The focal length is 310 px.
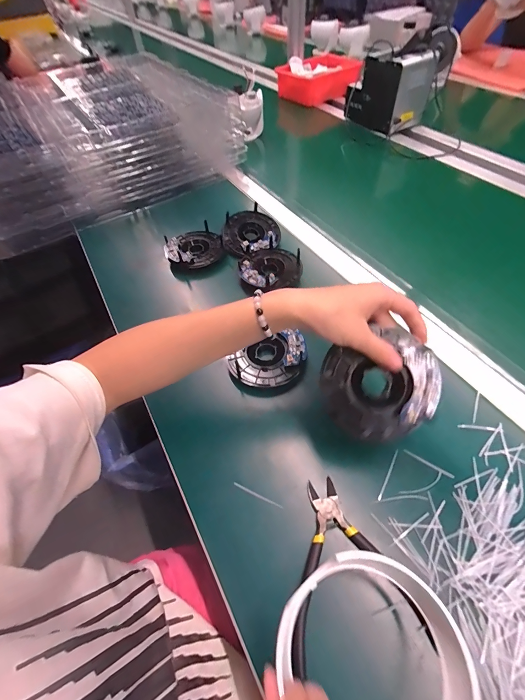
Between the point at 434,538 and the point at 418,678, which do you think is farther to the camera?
the point at 434,538

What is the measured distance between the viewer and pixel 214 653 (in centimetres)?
32.9

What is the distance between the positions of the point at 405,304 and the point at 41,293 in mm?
1222

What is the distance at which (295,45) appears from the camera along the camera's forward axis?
3.539ft

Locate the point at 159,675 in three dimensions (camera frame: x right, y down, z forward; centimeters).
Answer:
(-8.4, 26.4, 25.5)

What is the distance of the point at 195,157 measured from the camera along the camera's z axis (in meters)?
0.669

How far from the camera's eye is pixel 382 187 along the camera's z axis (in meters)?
0.921

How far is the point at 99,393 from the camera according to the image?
0.257 m

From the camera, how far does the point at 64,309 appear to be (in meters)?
1.190

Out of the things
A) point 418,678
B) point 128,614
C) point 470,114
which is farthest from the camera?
point 470,114

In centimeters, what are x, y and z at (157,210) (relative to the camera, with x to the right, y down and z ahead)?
(-22.1, -29.4, 65.9)

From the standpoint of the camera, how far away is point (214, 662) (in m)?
0.327

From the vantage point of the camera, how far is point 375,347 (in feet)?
0.888

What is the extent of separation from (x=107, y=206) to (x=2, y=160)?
0.537 feet

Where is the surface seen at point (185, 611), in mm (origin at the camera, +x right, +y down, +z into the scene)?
(-85, 290, 347)

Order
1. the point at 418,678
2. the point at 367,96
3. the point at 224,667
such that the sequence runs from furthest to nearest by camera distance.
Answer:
the point at 367,96
the point at 224,667
the point at 418,678

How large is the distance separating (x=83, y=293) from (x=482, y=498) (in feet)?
4.185

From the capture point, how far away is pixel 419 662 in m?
0.240

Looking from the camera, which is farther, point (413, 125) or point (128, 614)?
point (413, 125)

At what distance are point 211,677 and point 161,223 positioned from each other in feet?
2.367

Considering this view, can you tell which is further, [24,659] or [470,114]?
[470,114]

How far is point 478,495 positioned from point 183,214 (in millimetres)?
702

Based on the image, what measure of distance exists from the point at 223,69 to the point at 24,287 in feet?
4.594
